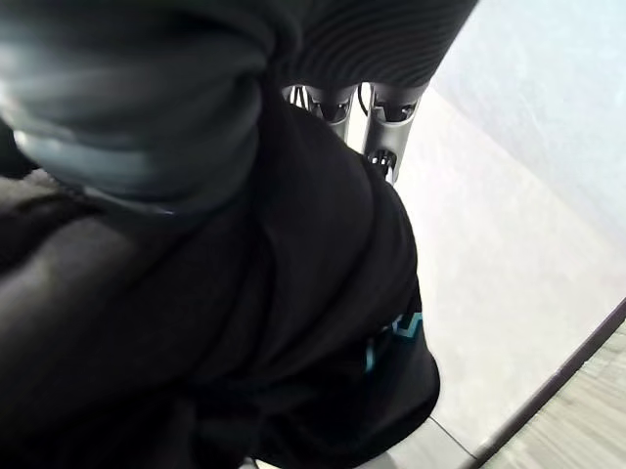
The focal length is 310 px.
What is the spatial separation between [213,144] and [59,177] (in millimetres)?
31

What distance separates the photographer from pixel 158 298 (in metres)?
0.067

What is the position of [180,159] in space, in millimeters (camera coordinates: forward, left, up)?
(61, 23, 18)

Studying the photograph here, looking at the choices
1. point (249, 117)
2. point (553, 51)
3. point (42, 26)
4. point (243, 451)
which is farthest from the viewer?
point (553, 51)

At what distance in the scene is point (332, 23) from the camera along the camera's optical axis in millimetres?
67

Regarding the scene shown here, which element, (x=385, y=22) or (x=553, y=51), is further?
(x=553, y=51)

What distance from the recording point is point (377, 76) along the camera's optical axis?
8.7 centimetres

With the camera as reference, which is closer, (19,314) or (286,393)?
(19,314)

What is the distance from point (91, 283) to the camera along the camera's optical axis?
0.193ft

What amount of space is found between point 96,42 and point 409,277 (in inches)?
3.74

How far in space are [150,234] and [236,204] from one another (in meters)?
0.020

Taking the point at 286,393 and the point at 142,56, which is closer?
the point at 142,56

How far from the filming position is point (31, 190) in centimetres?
6.0

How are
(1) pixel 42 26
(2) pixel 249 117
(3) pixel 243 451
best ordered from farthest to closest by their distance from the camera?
(3) pixel 243 451 > (2) pixel 249 117 > (1) pixel 42 26

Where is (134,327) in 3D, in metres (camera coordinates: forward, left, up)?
(0.063, 0.033, -0.016)

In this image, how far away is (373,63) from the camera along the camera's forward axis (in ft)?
0.260

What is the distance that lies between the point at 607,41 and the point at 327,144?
843mm

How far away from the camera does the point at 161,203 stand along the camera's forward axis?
67 mm

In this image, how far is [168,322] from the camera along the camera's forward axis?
2.61 inches

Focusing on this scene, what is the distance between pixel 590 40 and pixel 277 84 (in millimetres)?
858

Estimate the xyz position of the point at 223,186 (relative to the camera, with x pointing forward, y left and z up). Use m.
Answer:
(0.070, 0.017, 0.014)

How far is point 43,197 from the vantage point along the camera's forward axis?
0.061 m
